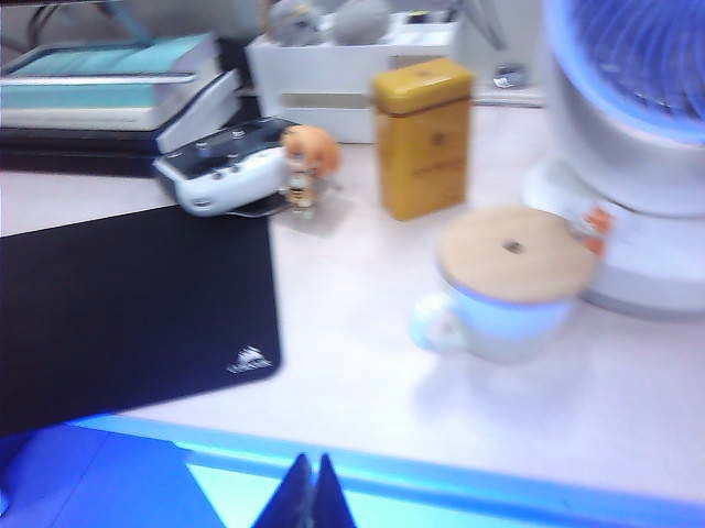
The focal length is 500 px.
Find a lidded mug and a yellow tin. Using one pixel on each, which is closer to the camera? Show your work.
Lidded mug: at (508, 285), depth ≈ 31.3 cm
Yellow tin: at (424, 135), depth ≈ 45.7 cm
Compare the depths: 31.3 < 45.7
Answer: lidded mug
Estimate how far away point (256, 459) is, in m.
0.368
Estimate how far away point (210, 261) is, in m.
0.485
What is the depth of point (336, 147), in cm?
48.8
